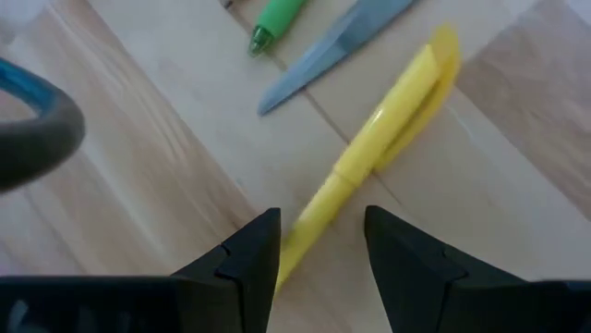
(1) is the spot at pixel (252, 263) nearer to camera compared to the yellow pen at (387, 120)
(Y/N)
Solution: Y
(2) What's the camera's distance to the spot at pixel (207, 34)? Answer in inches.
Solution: 4.9 inches
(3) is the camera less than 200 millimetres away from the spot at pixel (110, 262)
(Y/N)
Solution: Y
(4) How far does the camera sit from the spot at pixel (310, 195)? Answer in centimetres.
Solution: 11.5 centimetres
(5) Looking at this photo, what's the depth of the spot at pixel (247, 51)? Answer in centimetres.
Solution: 12.2 centimetres
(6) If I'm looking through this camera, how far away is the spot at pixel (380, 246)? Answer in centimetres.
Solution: 9.0 centimetres
